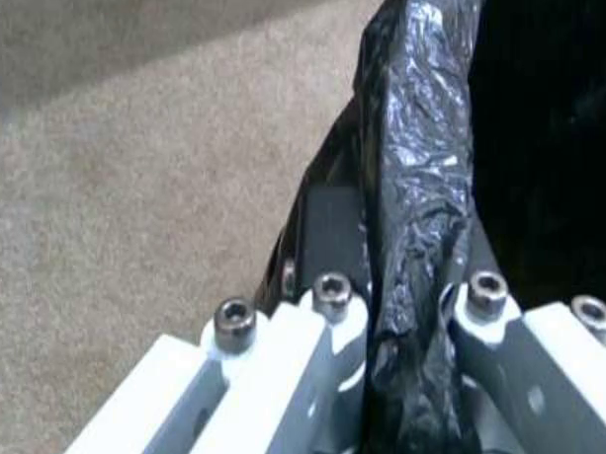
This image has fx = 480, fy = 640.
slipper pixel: slipper not visible
